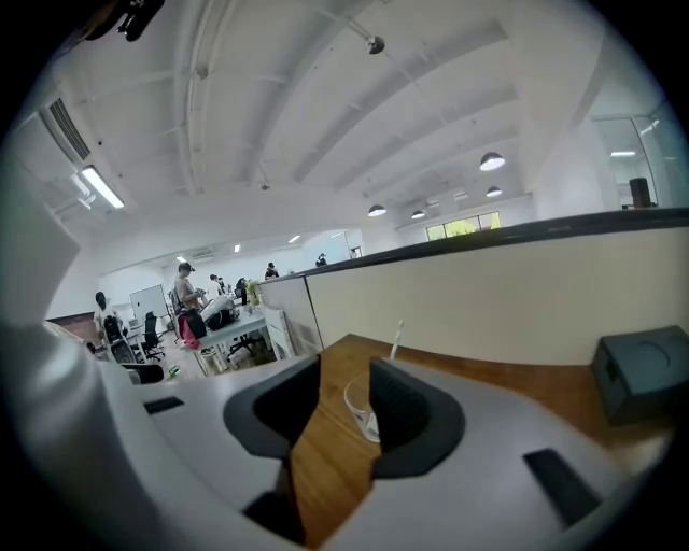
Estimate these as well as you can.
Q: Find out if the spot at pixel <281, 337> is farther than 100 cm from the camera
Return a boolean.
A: false
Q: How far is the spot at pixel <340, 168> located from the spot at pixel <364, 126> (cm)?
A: approx. 143.8 cm
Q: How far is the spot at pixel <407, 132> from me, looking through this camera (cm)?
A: approx. 282.4 cm
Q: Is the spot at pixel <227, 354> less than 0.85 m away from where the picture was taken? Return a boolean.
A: false
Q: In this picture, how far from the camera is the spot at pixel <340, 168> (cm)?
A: approx. 393.6 cm
